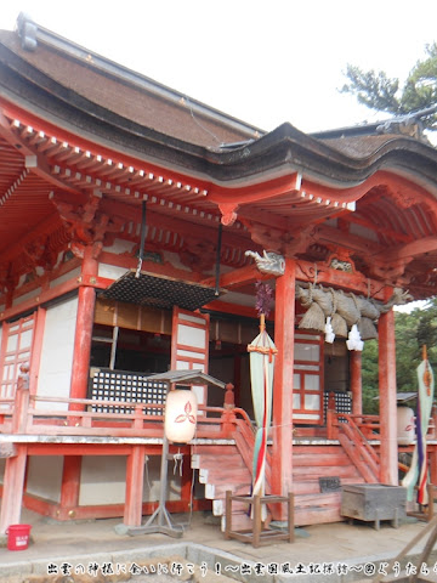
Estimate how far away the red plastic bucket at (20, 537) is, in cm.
632.4
